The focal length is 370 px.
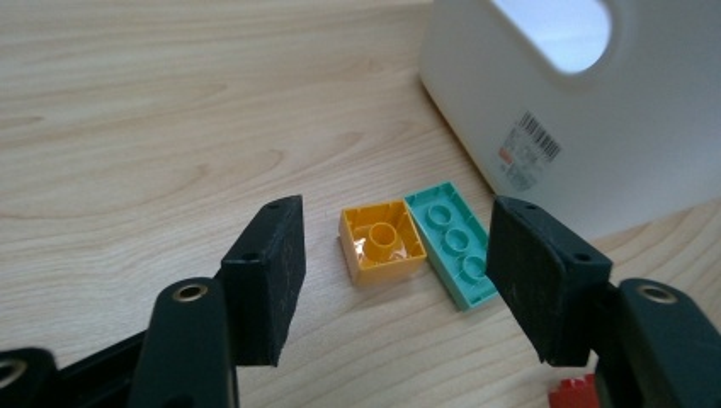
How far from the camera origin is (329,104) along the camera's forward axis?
239 mm

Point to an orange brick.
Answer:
(383, 243)

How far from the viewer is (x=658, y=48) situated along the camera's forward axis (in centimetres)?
11.2

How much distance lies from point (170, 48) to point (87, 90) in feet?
0.192

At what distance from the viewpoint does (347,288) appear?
0.575 ft

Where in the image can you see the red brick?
[575,396]

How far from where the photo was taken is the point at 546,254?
2.96 inches

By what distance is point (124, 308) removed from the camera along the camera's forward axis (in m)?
0.156

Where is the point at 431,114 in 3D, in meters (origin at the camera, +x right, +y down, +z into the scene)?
(0.047, -0.061, 0.249)

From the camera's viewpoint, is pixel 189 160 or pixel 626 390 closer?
pixel 626 390

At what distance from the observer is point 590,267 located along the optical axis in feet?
0.225

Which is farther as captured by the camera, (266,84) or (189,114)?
(266,84)

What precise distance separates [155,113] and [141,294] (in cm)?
11.1

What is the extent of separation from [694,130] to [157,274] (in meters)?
0.213

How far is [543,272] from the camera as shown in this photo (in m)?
0.076

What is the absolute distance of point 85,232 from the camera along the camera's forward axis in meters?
0.170

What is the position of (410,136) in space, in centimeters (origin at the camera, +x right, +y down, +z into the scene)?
(3.2, -4.3, 23.5)

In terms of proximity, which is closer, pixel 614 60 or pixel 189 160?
pixel 614 60

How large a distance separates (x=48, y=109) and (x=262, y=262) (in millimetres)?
214

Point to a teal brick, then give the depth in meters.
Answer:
(451, 243), 0.186 meters
